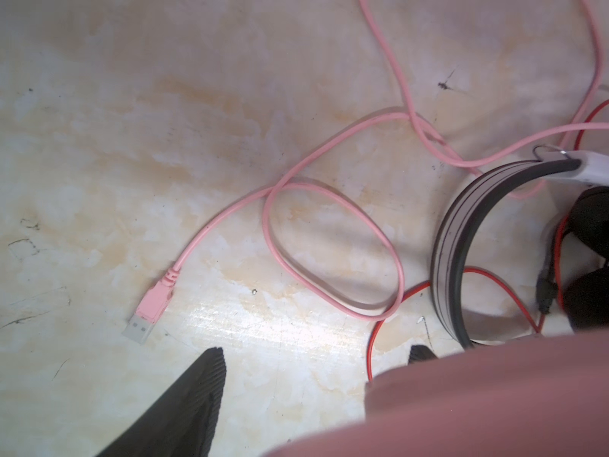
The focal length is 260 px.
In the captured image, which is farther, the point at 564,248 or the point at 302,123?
the point at 564,248

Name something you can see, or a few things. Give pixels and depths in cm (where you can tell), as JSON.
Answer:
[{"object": "worktop", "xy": [63, 158], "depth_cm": 16.1}, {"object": "USB plug", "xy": [152, 304], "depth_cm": 17.6}, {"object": "pink cord", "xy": [398, 276]}]

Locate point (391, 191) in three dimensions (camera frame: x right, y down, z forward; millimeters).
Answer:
(69, -28, 198)

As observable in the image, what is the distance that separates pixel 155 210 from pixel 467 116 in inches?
9.59

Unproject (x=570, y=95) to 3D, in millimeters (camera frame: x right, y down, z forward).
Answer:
(234, -109, 210)

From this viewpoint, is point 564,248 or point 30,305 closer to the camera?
point 30,305

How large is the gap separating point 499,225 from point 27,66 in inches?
13.77

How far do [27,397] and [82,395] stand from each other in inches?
1.22

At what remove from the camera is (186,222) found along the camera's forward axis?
0.178m

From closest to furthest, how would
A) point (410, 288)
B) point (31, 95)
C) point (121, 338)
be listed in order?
point (31, 95) → point (121, 338) → point (410, 288)

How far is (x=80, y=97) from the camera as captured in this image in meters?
0.157

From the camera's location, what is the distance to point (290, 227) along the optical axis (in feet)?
0.622

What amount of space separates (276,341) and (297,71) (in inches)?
7.31

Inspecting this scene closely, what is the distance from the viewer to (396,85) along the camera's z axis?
18.5 cm

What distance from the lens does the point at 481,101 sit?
198mm

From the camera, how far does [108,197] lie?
168 millimetres

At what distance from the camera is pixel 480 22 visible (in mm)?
188

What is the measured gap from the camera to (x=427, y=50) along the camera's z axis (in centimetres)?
18.5
